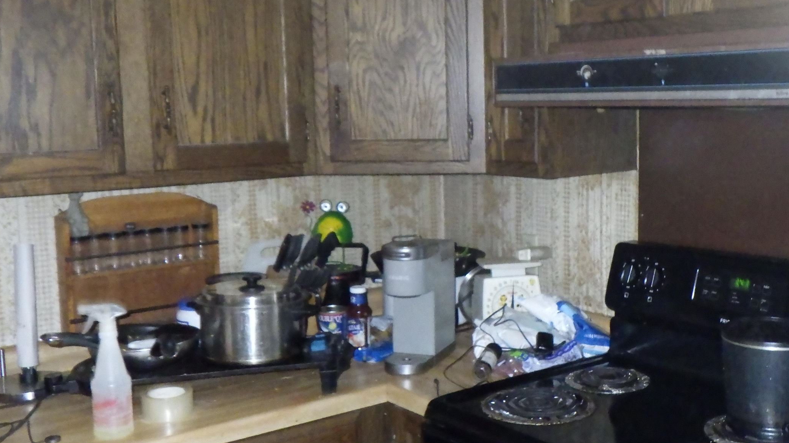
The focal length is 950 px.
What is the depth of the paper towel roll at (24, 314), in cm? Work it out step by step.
Opposite edges: (23, 243), (27, 369)
Physical size ≈ 29.1 cm
Size in pixels = √((27 − 23)² + (369 − 243)²) = 126 px
Depth = focal length × physical size ÷ size in pixels = 950 × 29.1 ÷ 126 = 219.4 cm
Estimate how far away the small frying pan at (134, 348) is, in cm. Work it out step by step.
Opposite edges: (43, 342), (198, 338)
Physical size ≈ 35.6 cm
Size in pixels = √((198 − 43)² + (342 − 338)²) = 155 px
Depth = focal length × physical size ÷ size in pixels = 950 × 35.6 ÷ 155 = 218.2 cm
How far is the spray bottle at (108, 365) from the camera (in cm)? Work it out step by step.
Opposite edges: (101, 303), (111, 439)
Physical size ≈ 27.0 cm
Size in pixels = √((111 − 101)² + (439 − 303)²) = 136 px
Depth = focal length × physical size ÷ size in pixels = 950 × 27.0 ÷ 136 = 188.6 cm
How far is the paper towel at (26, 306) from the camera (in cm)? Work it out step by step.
Opposite edges: (24, 243), (28, 368)
Physical size ≈ 29.0 cm
Size in pixels = √((28 − 24)² + (368 − 243)²) = 125 px
Depth = focal length × physical size ÷ size in pixels = 950 × 29.0 ÷ 125 = 220.4 cm
